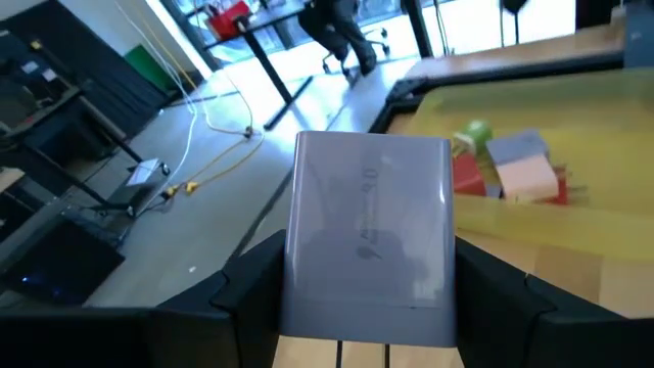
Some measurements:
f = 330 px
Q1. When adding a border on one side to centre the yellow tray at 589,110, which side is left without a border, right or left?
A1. left

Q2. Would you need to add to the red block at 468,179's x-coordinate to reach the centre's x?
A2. no

